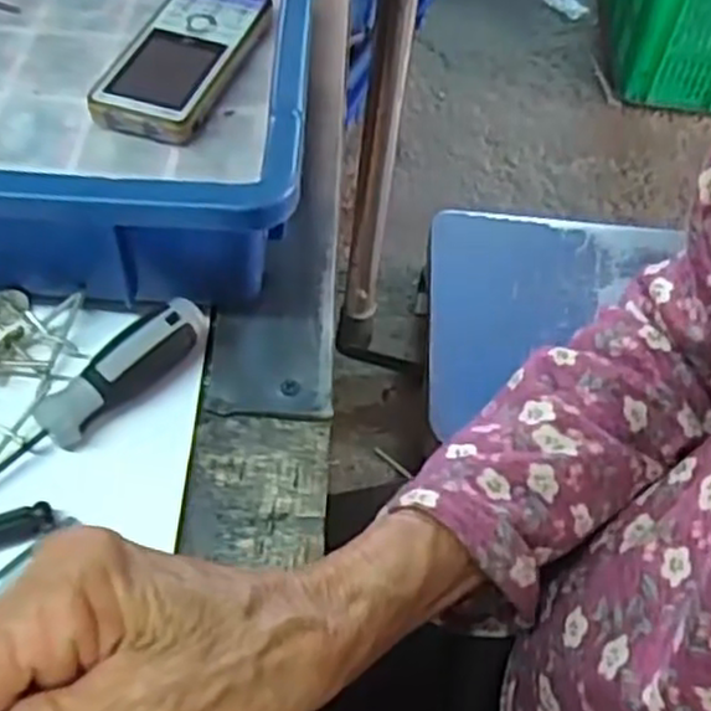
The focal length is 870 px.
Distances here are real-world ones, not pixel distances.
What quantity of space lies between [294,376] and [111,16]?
285mm

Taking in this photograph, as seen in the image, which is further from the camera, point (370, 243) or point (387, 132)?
point (370, 243)

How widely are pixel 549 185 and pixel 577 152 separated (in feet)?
0.50

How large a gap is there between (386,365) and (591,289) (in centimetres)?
29.6

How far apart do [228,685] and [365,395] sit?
1.04m

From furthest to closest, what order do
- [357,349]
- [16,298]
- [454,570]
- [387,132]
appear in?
[357,349] → [387,132] → [16,298] → [454,570]

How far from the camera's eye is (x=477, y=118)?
5.557ft

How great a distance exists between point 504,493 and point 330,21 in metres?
0.37

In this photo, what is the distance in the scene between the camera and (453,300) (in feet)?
3.88

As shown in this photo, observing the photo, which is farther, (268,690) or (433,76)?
(433,76)

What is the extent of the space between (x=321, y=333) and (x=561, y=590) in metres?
0.15

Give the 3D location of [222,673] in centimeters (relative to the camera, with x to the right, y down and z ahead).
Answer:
(-3.1, 7.3, 19.6)

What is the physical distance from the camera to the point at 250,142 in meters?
0.45

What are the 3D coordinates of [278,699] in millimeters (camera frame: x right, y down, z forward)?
(-18, 82, 203)

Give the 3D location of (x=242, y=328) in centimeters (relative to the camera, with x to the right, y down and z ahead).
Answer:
(-4.9, -1.2, 38.0)

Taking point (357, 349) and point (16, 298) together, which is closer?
point (16, 298)

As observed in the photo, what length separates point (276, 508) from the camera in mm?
330

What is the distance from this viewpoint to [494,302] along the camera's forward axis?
1.18 meters

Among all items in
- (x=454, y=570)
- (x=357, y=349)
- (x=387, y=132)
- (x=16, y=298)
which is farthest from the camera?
(x=357, y=349)

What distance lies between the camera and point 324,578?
0.23 meters

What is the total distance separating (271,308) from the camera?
0.38m

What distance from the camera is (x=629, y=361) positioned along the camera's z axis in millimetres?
301

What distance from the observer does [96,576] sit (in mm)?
198
